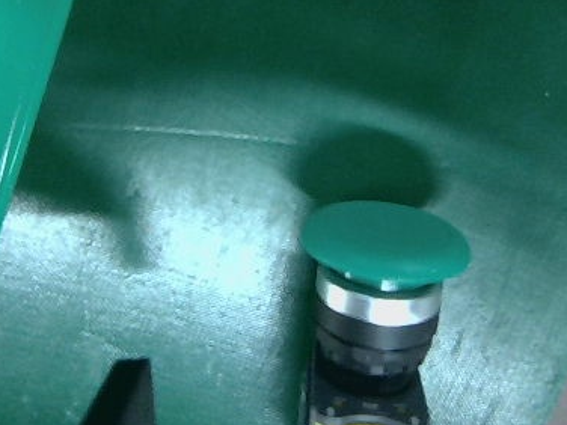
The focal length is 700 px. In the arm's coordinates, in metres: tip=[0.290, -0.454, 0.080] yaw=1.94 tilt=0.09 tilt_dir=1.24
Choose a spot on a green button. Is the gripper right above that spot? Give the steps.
Green button: pixel (385, 246)
Spot straight below the gripper: (360, 370)
Gap right in the image ≈ 0.006 m
Gap up in the image ≈ 0.029 m
Image right, in the arm's axes = (cos(yaw), sin(yaw)) = (cos(1.94), sin(1.94)) = (-0.361, 0.933)
Image up, in the arm's axes = (-sin(yaw), cos(yaw)) = (-0.933, -0.361)
Move = gap right · image right + gap up · image up = 0.006 · (-0.361, 0.933) + 0.029 · (-0.933, -0.361) = (-0.029, -0.005) m
New position = tip + move = (0.290, -0.454) + (-0.029, -0.005) = (0.261, -0.459) m
Length of the move = √((-0.029)² + (-0.005)²) = 0.029 m
Lined up (within 0.02 m)? 0.029 ≥ 0.02, so no
